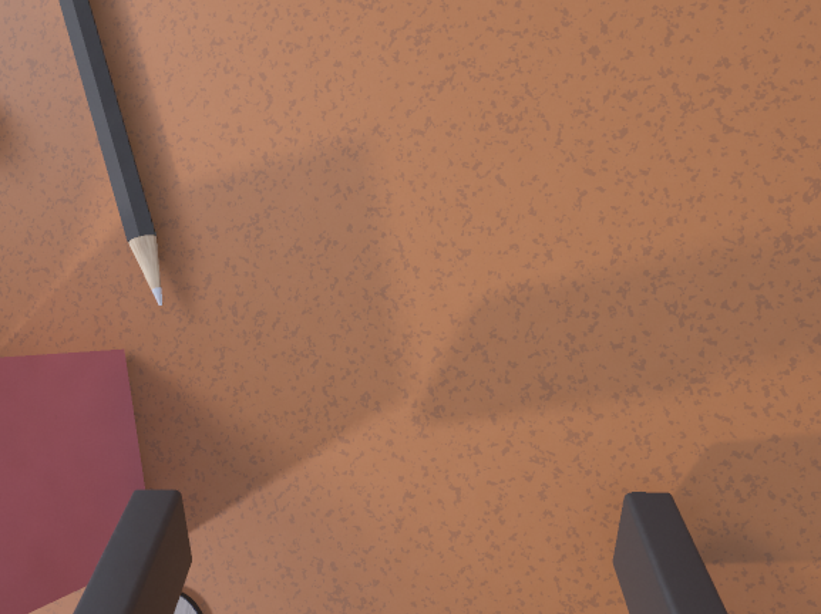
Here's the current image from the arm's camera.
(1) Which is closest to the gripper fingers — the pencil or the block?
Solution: The block.
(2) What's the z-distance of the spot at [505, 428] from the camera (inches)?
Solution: Approx. 6.6 inches.
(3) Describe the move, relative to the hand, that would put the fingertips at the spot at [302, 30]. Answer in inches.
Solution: Left 1.0 inches, then up 3.4 inches, then forward 3.0 inches.
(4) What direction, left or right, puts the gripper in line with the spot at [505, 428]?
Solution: Right.
